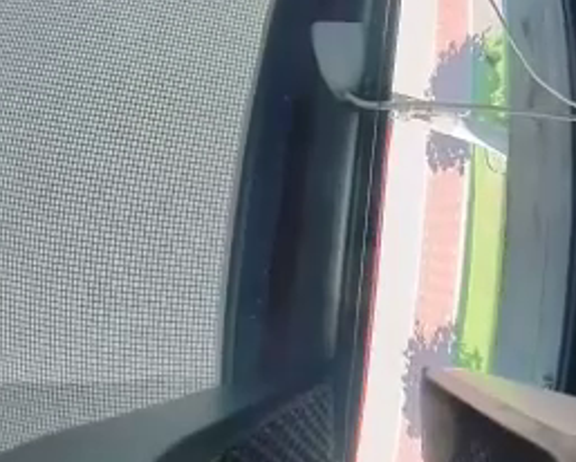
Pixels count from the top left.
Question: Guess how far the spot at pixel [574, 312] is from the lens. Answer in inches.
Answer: 6.5 in

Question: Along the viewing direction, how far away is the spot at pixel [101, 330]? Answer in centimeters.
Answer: 31.9 cm

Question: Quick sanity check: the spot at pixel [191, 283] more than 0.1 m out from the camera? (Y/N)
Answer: Y

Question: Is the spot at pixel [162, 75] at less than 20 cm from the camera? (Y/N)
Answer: N

